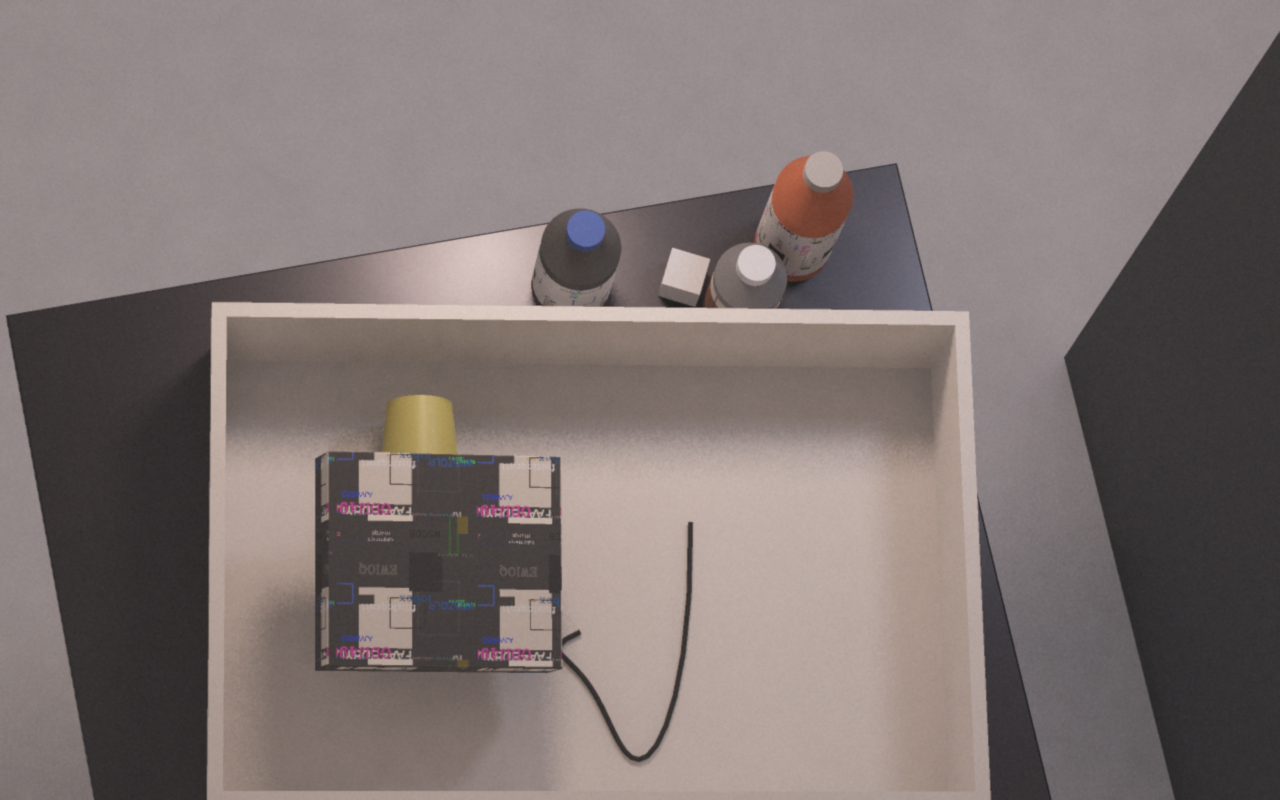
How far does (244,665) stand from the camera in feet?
11.111

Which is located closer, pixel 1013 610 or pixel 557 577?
pixel 557 577

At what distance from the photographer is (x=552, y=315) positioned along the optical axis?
3.373 metres

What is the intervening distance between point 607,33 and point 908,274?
92.7 cm

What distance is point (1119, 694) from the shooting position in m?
4.243

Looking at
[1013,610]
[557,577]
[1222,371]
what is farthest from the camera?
[1013,610]

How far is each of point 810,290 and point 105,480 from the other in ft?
1.962

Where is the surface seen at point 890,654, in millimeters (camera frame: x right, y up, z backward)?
(201, -205, -3443)

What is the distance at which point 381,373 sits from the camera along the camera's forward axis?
136.52 inches

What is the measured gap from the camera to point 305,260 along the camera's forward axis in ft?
14.064

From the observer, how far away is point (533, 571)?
3.324 m

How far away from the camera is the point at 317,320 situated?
3360mm

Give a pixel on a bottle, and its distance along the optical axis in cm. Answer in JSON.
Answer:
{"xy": [806, 213], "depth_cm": 339.4}

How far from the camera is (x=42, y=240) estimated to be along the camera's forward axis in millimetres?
4265

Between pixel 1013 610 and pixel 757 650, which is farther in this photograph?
pixel 1013 610

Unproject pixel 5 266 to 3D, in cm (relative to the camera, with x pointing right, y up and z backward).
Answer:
(-63.0, 13.3, -425.3)

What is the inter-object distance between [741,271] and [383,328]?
28.8 cm

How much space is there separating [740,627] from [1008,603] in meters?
0.870
